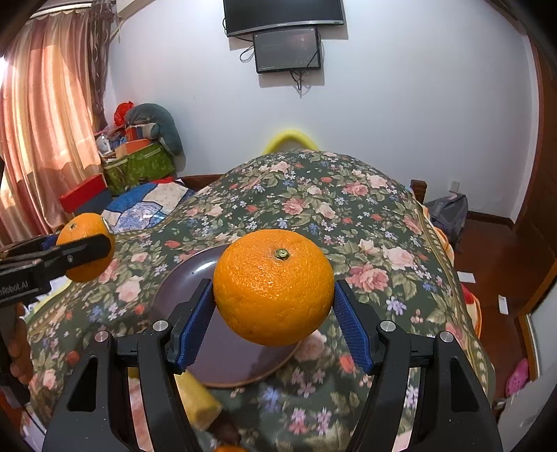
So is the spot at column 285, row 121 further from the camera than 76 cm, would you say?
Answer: Yes.
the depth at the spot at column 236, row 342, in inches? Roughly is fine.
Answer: 8 in.
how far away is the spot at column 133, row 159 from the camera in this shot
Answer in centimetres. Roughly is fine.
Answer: 124 cm.
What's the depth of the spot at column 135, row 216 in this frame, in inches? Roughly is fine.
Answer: 32 in.
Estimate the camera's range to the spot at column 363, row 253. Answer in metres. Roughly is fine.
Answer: 0.31 m.
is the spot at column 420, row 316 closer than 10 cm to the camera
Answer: No.
